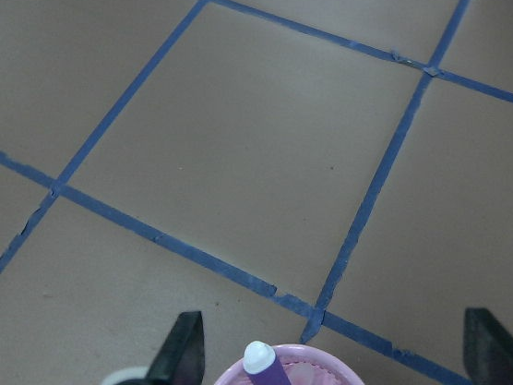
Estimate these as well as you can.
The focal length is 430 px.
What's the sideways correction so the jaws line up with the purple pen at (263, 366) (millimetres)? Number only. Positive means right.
-28
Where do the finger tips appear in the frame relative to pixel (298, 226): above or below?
below
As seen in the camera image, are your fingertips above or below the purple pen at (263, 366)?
above
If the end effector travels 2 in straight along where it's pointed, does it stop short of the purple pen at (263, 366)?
no
